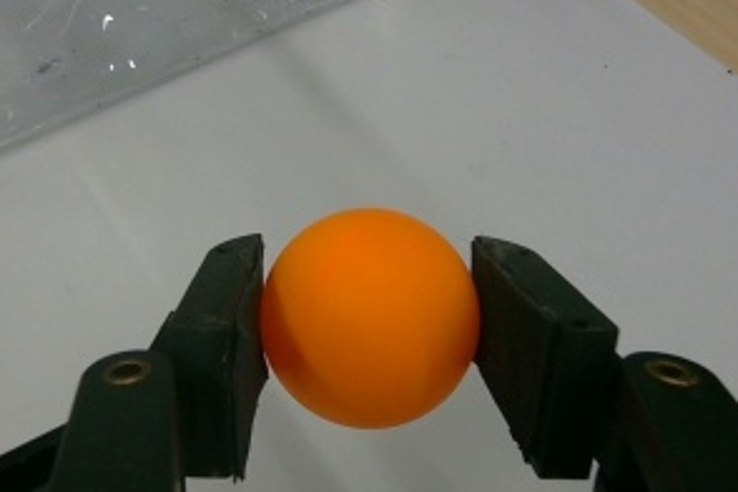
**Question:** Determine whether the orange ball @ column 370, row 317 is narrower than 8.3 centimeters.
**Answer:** Yes

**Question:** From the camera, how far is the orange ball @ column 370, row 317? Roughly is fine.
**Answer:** Approximately 8 centimeters.

